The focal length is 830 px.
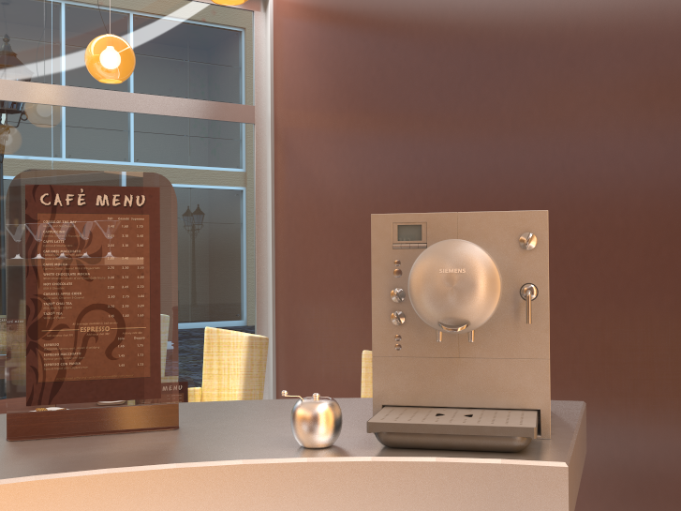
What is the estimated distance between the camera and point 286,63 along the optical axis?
645 cm

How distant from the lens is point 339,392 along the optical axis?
5.75 metres

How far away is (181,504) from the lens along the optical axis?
3.62 ft

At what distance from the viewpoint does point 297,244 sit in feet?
20.7

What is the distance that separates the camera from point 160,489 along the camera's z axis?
3.60 feet

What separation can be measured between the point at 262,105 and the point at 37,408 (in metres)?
5.57

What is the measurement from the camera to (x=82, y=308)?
132 cm

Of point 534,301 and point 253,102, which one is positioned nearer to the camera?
point 534,301

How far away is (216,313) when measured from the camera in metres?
6.46

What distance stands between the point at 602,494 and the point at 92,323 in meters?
2.72

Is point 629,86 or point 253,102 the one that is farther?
point 253,102

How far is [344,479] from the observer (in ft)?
3.69

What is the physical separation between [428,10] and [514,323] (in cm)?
388

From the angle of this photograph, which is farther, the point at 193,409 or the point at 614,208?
the point at 614,208

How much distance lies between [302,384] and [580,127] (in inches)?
132

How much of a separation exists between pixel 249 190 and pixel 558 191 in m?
3.37

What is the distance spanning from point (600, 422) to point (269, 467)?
8.62 ft

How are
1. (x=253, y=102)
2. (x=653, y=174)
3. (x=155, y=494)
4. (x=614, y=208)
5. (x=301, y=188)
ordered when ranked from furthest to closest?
(x=253, y=102) → (x=301, y=188) → (x=614, y=208) → (x=653, y=174) → (x=155, y=494)

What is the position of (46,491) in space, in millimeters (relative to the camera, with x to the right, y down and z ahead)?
(-369, 297, 1055)

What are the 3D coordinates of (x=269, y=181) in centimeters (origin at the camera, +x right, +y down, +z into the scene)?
(-57, -59, 664)

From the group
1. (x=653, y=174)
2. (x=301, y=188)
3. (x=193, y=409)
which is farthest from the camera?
(x=301, y=188)

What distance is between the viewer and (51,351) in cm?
131

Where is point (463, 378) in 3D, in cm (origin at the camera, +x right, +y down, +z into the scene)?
(19, 19, 125)
